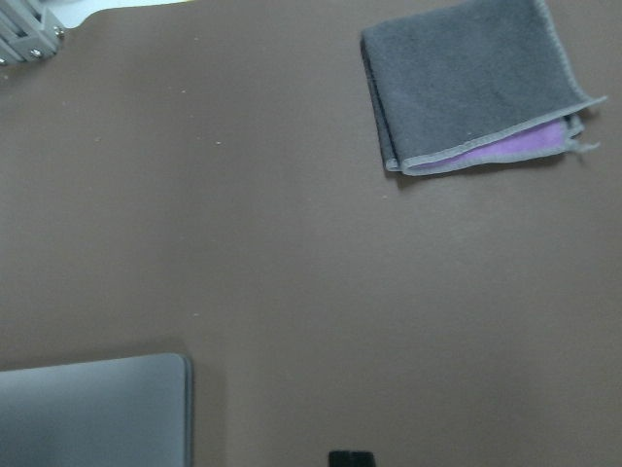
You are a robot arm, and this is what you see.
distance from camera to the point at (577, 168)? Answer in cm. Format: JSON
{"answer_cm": 27.9}
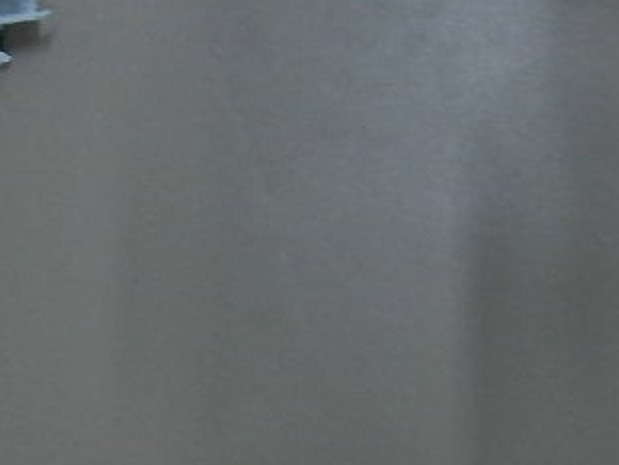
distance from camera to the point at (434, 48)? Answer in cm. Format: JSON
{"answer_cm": 34.2}
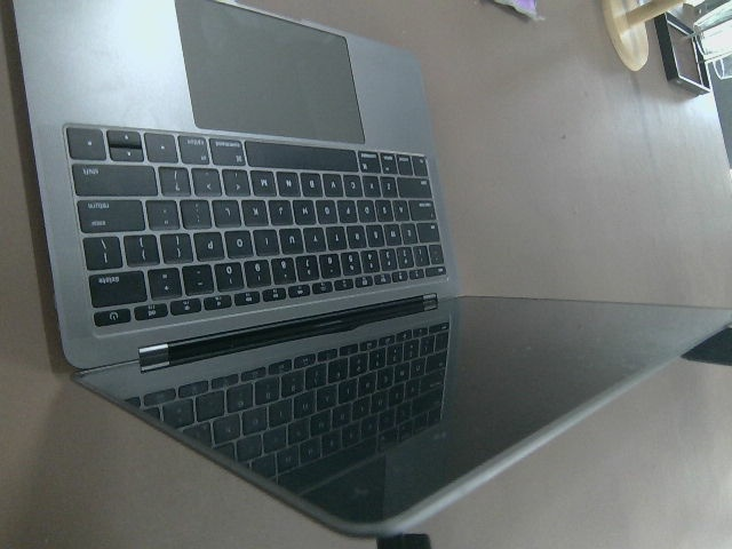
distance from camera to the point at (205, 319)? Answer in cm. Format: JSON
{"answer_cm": 29.7}
